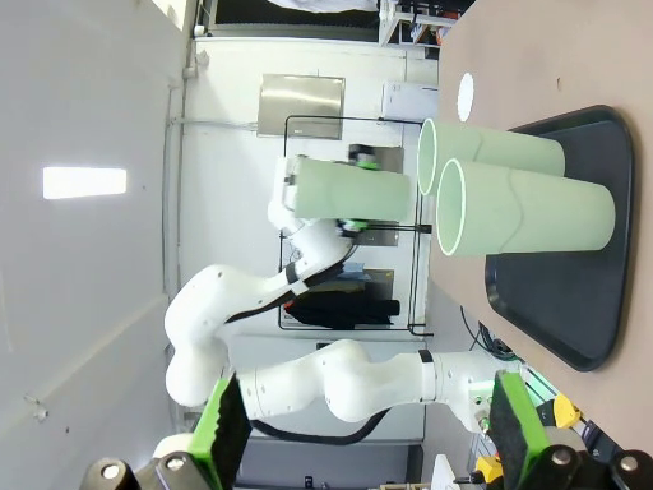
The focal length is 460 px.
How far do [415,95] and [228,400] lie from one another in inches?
169.16

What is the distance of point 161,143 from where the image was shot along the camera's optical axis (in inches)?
154.84

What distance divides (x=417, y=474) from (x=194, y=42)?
4.906m

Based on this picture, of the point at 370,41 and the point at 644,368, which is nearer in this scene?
the point at 644,368

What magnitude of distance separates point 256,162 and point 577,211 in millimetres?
4110

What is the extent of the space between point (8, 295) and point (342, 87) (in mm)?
3374

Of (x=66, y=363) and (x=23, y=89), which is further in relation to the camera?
(x=66, y=363)

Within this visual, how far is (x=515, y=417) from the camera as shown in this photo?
0.353 feet

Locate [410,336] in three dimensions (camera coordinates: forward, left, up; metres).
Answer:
(3.909, -0.718, -0.791)

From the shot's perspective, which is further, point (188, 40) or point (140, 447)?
point (188, 40)

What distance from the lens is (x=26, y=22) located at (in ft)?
5.871

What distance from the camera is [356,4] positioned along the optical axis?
2.405m

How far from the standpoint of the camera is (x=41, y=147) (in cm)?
215.6

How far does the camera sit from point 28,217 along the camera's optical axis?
6.887 feet

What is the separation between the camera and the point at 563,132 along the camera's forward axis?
0.471 metres

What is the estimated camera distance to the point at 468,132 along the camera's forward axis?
1.551ft

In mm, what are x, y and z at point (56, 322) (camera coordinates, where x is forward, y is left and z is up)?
(2392, 1599, -442)

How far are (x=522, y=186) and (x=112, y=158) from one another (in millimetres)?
3232

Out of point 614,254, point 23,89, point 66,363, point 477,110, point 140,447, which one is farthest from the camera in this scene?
point 140,447

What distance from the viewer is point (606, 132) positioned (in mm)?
383

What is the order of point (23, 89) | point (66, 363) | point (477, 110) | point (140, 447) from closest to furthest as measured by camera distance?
1. point (477, 110)
2. point (23, 89)
3. point (66, 363)
4. point (140, 447)

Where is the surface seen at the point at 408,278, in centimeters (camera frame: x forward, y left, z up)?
(393.8, -70.7, -29.1)

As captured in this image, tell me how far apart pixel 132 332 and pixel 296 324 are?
56.32 inches
